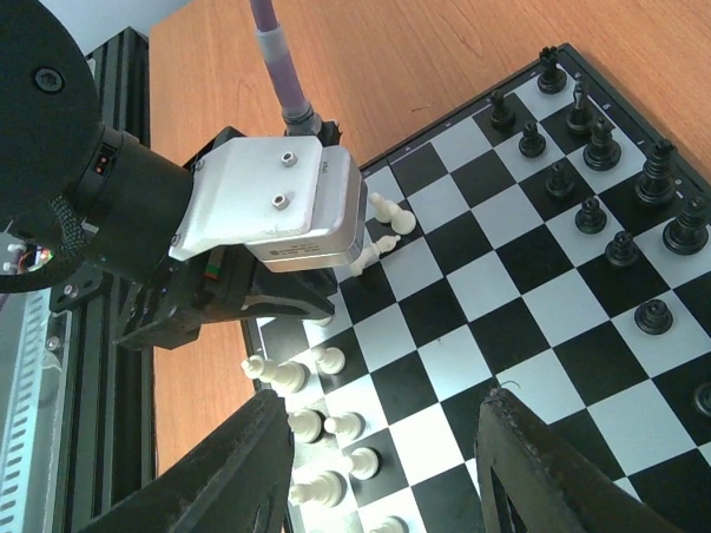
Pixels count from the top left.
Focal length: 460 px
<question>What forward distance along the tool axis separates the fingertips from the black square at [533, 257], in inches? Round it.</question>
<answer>about 6 in</answer>
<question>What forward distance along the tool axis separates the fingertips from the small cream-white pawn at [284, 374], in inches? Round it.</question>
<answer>about 6 in</answer>
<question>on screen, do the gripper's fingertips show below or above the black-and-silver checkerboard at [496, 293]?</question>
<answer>below</answer>
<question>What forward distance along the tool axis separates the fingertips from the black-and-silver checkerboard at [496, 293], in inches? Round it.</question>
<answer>about 6 in</answer>
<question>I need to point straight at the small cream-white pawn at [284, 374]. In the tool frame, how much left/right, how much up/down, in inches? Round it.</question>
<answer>2 in to the left, 4 in down</answer>
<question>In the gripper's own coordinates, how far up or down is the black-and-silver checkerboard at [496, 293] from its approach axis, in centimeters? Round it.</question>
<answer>6 cm down</answer>
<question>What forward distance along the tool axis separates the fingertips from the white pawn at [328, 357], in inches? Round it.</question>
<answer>about 6 in</answer>
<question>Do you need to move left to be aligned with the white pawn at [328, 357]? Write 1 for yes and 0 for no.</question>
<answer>1</answer>
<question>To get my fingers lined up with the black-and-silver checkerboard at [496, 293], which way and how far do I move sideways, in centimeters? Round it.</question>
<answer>6 cm to the right</answer>
